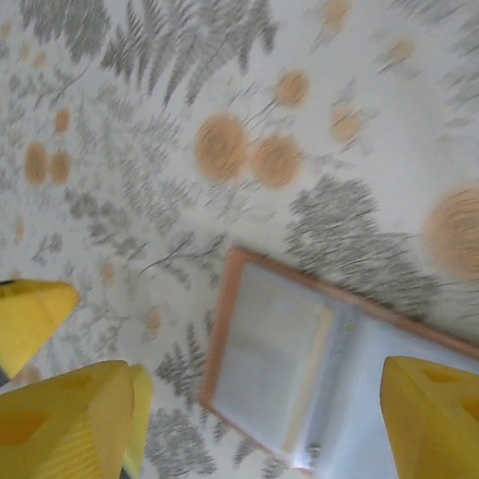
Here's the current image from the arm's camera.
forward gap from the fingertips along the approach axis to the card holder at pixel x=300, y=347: 4.3 inches.
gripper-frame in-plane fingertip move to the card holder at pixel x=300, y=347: 1.0 inches to the right, 3.5 inches down.
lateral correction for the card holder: Right.
